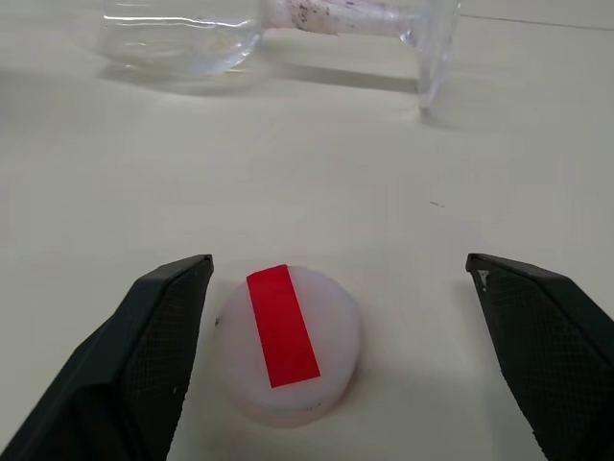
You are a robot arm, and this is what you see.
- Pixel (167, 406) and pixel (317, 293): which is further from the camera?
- pixel (317, 293)
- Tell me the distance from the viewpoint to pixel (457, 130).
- approx. 16.8 cm
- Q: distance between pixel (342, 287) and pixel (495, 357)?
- approx. 4.2 cm
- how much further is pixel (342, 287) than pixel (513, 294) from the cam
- approx. 2.4 cm
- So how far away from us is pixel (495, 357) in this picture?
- approx. 9.3 cm
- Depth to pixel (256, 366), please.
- approx. 8.6 cm
